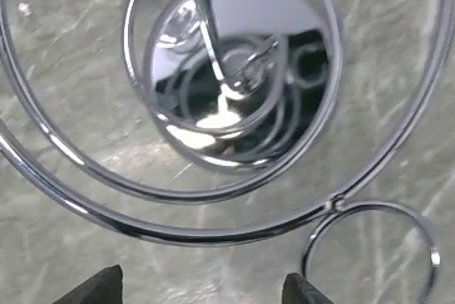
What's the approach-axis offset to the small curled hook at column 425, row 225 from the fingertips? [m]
0.165 m
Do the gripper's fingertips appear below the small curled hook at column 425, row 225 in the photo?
yes
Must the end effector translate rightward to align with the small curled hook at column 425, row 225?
yes
